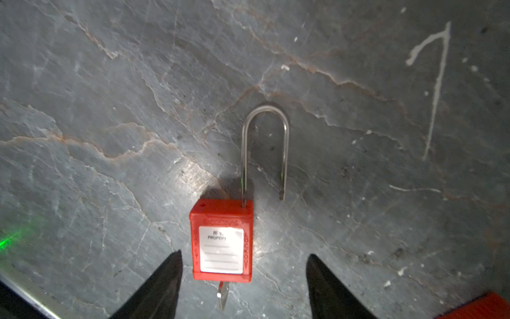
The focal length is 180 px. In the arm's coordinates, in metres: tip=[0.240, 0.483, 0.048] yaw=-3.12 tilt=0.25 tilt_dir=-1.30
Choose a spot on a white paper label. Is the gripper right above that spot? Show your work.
White paper label: at (220, 250)
Where the gripper would land: (243, 240)
Offset right in the picture ≈ -0.014 m
Offset up in the picture ≈ -0.007 m
Picture right, in the arm's axes = (cos(yaw), sin(yaw)) = (cos(-3.12), sin(-3.12)) = (-1.000, -0.022)
Picture up, in the arm's axes = (-sin(yaw), cos(yaw)) = (0.022, -1.000)
Move = offset right * picture right + offset up * picture up = -0.014 * (-1.000, -0.022) + (-0.007) * (0.022, -1.000) = (0.014, 0.007) m
Target = tip + move = (0.240, 0.483) + (0.014, 0.007) = (0.254, 0.490) m
Length of the move = sqrt(0.014^2 + 0.007^2) = 0.016 m
Lined up (within 0.02 m)? 0.016 < 0.02, so yes
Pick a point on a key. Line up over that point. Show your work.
Key: at (223, 297)
Where the gripper would land: (243, 240)
Offset right in the picture ≈ -0.016 m
Offset up in the picture ≈ -0.062 m
Picture right, in the arm's axes = (cos(yaw), sin(yaw)) = (cos(-3.12), sin(-3.12)) = (-1.000, -0.022)
Picture up, in the arm's axes = (-sin(yaw), cos(yaw)) = (0.022, -1.000)
Move = offset right * picture right + offset up * picture up = -0.016 * (-1.000, -0.022) + (-0.062) * (0.022, -1.000) = (0.015, 0.062) m
Target = tip + move = (0.240, 0.483) + (0.015, 0.062) = (0.255, 0.545) m
Length of the move = sqrt(0.015^2 + 0.062^2) = 0.064 m
Lined up before the move (within 0.02 m)? 0.064 >= 0.02, so no
